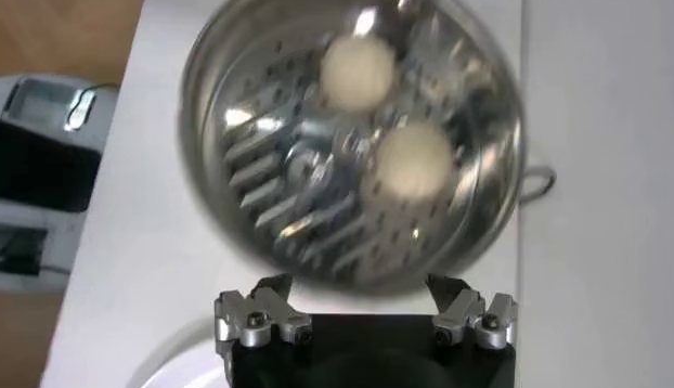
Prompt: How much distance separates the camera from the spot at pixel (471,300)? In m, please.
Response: Approximately 0.171 m.

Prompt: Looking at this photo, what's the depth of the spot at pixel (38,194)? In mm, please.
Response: Looks like 847 mm.

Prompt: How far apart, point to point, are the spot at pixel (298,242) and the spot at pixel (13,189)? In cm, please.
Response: Estimated: 83.0 cm.

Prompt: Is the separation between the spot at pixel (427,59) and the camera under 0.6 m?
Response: yes

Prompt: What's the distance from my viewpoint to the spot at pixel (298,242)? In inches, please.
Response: Its depth is about 13.6 in.

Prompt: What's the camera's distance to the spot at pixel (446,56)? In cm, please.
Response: The depth is 37.5 cm.

